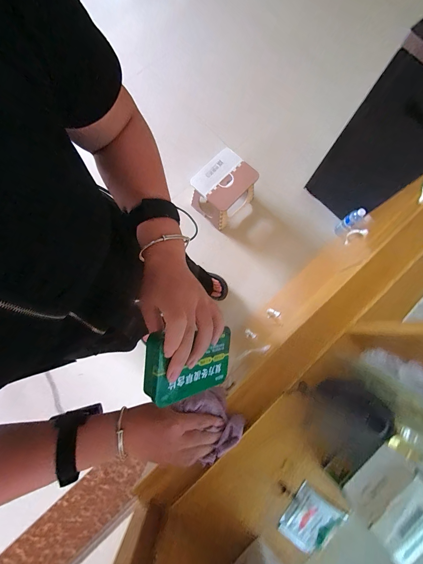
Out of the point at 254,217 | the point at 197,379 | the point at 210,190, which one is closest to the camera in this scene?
the point at 197,379

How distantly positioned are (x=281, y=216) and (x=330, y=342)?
135.2cm

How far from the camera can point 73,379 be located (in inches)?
49.43

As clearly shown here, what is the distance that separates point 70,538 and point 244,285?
149.1 cm

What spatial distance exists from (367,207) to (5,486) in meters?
1.482

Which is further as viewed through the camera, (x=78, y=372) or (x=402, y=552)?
(x=78, y=372)

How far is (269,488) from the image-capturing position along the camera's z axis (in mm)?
366

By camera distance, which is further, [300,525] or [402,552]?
[300,525]

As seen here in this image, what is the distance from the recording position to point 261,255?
4.931ft

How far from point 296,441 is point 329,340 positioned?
0.159 metres

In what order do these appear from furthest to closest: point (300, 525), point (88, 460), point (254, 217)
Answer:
point (254, 217) > point (300, 525) > point (88, 460)

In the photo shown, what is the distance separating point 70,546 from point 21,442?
1.434 meters

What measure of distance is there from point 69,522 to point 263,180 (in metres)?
2.117

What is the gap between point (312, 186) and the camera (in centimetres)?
148.7

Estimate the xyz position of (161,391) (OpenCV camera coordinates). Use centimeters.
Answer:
(-4.9, 10.8, 24.8)

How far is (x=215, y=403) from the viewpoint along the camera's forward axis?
0.383m

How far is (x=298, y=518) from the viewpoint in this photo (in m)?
0.357

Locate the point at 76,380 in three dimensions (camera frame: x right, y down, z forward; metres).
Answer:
(-0.673, 0.491, 1.259)

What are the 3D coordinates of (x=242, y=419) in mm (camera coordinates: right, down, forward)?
(48, 209, 384)

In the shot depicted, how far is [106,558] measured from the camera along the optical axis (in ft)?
4.450

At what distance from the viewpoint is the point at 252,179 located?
4.159 feet

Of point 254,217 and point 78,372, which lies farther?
point 254,217

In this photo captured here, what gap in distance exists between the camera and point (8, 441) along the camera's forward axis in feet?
0.966
